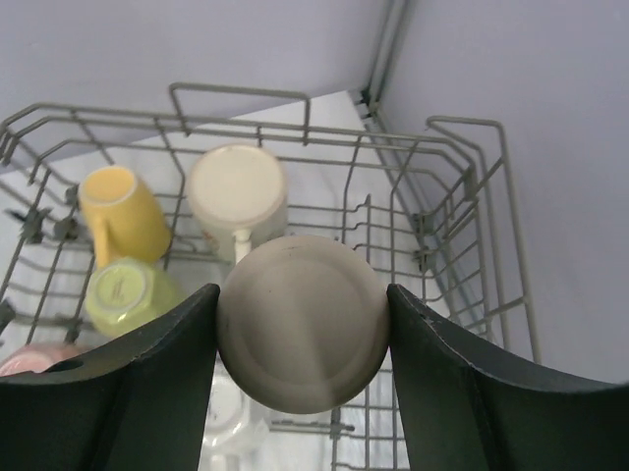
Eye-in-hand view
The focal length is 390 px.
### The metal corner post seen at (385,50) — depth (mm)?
550 millimeters

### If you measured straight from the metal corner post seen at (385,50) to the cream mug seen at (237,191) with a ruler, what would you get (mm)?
333 millimeters

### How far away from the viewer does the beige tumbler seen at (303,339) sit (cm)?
12.2 centimeters

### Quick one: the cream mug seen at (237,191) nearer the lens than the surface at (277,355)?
No

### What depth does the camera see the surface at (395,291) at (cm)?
13.5 centimeters

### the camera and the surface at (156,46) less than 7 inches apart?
No

